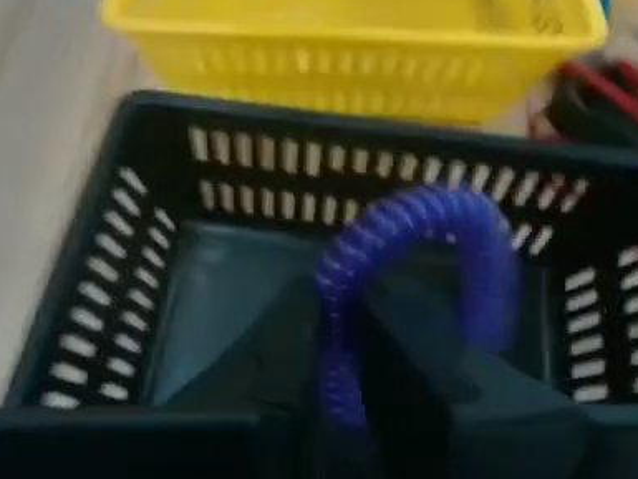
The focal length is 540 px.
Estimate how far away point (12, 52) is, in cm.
22.7
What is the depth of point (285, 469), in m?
0.044
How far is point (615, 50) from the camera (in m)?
0.195
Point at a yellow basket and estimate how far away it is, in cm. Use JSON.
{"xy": [395, 9], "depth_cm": 23.7}
